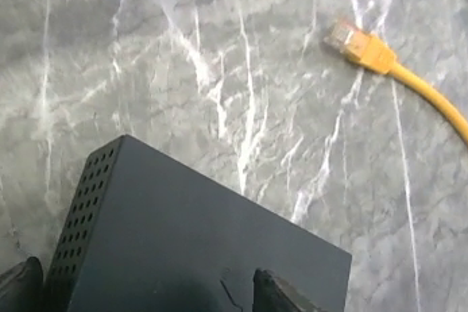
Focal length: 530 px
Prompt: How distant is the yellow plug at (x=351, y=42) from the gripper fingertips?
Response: 162 millimetres

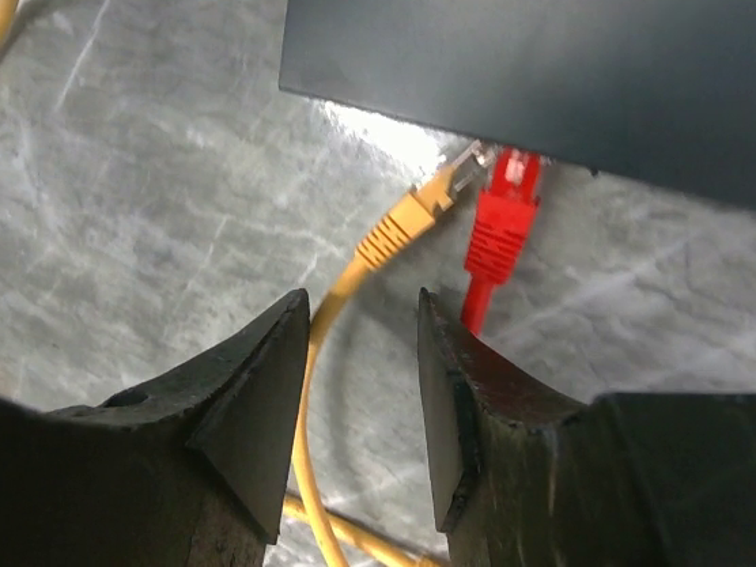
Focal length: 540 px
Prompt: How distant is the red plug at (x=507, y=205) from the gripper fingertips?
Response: 52 millimetres

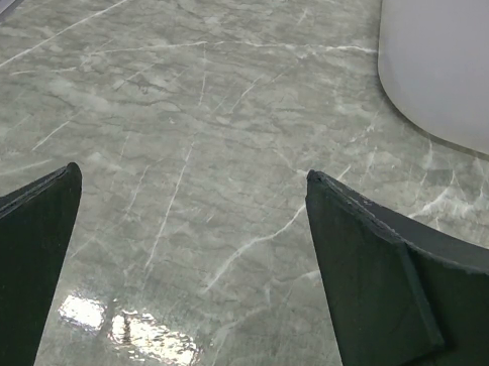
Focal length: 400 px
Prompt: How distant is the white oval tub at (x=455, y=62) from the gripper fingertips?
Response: 189 millimetres

